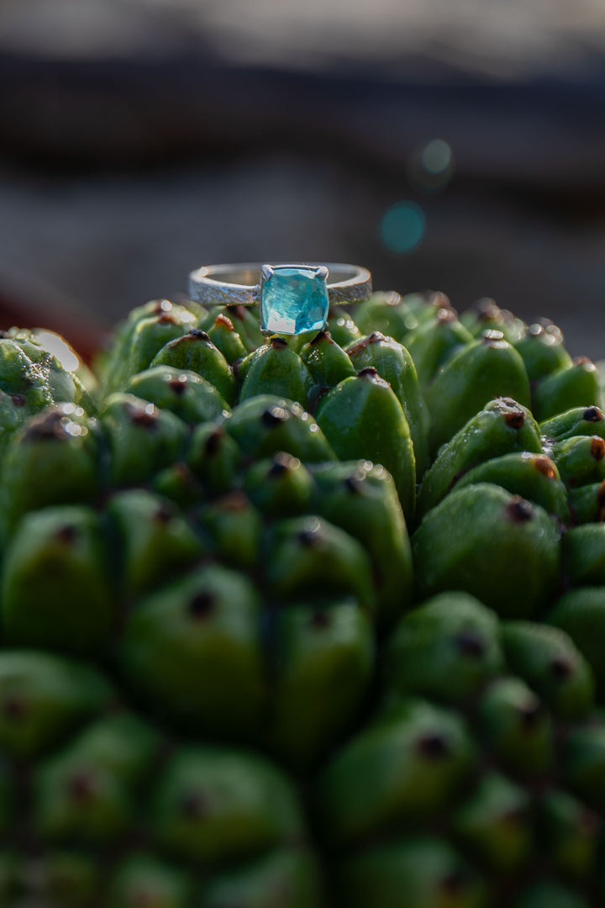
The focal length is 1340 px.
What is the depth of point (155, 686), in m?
0.12
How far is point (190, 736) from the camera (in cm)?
11.6
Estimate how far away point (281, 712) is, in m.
0.12
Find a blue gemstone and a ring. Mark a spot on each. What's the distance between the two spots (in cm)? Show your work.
Blue gemstone: at (293, 301), depth ≈ 14.4 cm
Ring: at (282, 292), depth ≈ 14.5 cm
Difference in the image plane ≈ 0.2 cm
Depth difference = 14.5 − 14.4 = 0.1 cm
Straight-line distance = √(difference in the image plane² + depth difference²) = √(0.2² + 0.1²) = 0.2 cm
